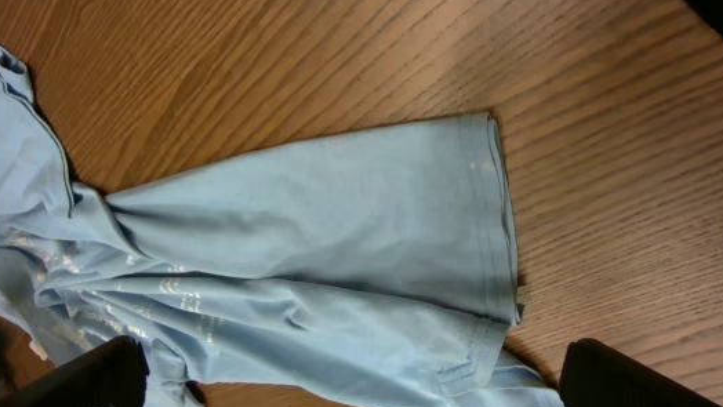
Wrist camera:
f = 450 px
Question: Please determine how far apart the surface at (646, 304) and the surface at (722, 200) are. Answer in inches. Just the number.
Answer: 2.7

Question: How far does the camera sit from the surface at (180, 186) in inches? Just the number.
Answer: 13.1

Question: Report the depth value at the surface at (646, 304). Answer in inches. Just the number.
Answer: 9.8

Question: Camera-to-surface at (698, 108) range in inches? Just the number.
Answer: 8.1

